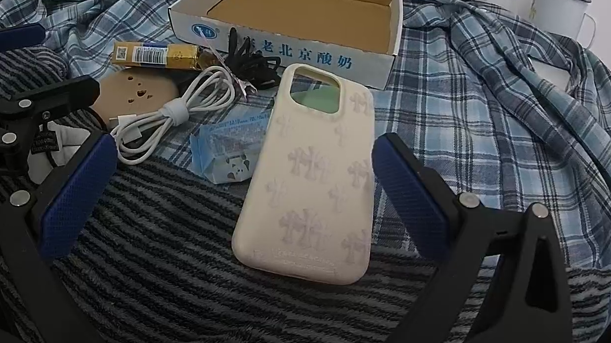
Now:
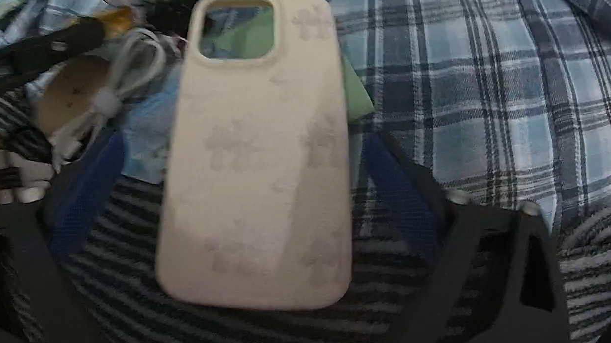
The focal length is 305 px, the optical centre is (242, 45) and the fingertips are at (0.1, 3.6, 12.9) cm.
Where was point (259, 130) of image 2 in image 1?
[323, 157]
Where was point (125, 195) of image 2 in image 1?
[189, 186]
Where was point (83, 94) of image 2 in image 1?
[147, 97]
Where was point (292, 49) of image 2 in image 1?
[348, 115]
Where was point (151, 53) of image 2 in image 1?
[223, 88]
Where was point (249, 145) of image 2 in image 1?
[316, 164]
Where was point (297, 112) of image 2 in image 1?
[348, 153]
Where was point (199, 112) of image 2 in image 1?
[286, 135]
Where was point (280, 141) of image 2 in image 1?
[335, 167]
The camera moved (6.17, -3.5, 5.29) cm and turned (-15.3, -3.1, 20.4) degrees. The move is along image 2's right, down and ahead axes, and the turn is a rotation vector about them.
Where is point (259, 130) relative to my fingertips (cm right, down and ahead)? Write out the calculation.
Same point in image 1: (323, 157)
Lens distortion: too large to triangulate
Depth ≈ 11.6 cm
Right of the camera = (x - centre x) × depth / focal length = (259 - 242) × 11.6 / 305 = 0.6 cm
Down from the camera = (y - centre y) × depth / focal length = (130 - 45) × 11.6 / 305 = 3.2 cm
Offset = (right, down, depth) - fingertips = (0.6, 3.2, 11.6) - (0.1, 3.6, 12.9) = (0.5, -0.4, -1.3) cm
If I closed now, would that point be between the fingertips? yes
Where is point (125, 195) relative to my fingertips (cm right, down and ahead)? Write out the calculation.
Same point in image 1: (189, 186)
Lens distortion: too large to triangulate
Depth ≈ 13.6 cm
Right of the camera ≈ -6.0 cm
Down from the camera ≈ 7.8 cm
Offset = (right, down, depth) - fingertips = (-6.0, 7.8, 13.6) - (0.1, 3.6, 12.9) = (-6.1, 4.2, 0.7) cm
If I closed now, would that point be between the fingertips? no
